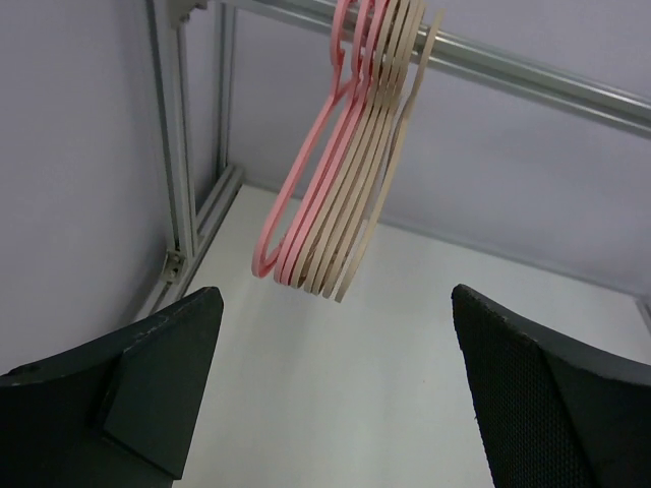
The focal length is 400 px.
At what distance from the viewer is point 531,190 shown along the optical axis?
0.846 m

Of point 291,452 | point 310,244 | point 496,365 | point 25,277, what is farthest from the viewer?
point 291,452

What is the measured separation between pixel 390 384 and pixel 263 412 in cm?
21.4

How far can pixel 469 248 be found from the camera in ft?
3.112

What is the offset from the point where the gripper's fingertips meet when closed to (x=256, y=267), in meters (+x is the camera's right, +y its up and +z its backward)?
(-0.065, -0.001, -0.193)

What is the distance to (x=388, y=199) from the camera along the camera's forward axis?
0.924 m

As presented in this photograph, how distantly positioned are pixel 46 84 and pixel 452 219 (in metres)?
0.802

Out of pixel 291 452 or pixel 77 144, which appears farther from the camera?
pixel 291 452

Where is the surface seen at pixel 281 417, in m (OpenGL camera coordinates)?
(-0.074, -0.258, -0.591)

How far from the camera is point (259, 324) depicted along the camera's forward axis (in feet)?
2.254

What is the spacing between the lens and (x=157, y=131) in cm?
50.6

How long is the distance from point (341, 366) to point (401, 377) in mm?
106

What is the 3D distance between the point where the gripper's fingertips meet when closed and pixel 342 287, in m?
0.187

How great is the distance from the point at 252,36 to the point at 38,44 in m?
0.474

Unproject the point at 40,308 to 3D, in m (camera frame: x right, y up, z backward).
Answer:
(-0.306, -0.067, -0.414)

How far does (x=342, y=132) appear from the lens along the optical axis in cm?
40.0

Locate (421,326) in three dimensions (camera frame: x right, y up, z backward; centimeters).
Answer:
(17.5, -15.8, -76.3)

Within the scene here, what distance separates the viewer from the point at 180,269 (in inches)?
27.08

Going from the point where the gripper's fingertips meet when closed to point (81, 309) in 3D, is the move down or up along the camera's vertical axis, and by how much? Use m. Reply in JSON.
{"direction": "down", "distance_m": 0.062}

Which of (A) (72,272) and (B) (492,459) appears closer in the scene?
(B) (492,459)

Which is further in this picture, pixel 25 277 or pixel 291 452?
pixel 291 452

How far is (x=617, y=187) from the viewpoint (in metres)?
0.808

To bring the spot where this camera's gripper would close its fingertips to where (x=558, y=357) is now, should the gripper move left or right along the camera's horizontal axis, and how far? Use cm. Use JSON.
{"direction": "right", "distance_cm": 4.6}

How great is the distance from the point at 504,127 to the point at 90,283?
0.743 meters

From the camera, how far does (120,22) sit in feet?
1.303

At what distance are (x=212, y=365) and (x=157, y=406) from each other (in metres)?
0.562

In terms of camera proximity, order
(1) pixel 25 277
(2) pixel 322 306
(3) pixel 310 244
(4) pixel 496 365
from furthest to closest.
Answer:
1. (2) pixel 322 306
2. (1) pixel 25 277
3. (3) pixel 310 244
4. (4) pixel 496 365
